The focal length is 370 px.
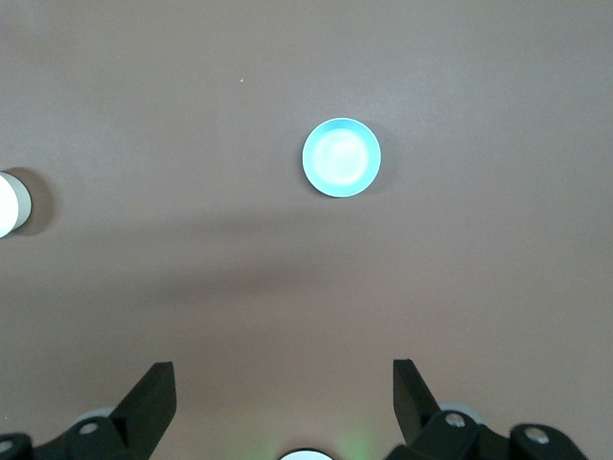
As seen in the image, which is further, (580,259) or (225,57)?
(580,259)

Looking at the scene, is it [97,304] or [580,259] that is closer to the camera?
[580,259]

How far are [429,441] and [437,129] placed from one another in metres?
0.570

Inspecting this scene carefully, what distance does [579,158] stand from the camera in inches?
23.24

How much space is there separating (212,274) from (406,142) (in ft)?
1.315

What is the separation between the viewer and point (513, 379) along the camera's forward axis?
0.674 m

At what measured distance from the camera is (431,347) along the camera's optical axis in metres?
0.668

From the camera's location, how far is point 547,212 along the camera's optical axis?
61.0cm

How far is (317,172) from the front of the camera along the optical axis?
607 mm

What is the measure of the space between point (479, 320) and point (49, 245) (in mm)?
779

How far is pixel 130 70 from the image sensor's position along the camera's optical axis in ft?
1.942

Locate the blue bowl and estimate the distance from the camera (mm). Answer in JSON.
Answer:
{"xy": [342, 156], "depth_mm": 606}

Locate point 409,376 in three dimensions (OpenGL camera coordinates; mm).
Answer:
(36, -51, -131)

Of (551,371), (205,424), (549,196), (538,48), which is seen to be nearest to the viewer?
(538,48)

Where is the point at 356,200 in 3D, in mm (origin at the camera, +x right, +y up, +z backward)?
(80, 51, -621)

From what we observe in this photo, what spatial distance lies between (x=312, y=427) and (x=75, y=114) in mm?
705

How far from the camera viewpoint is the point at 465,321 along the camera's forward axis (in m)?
0.656

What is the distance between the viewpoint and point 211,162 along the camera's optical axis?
2.025 ft
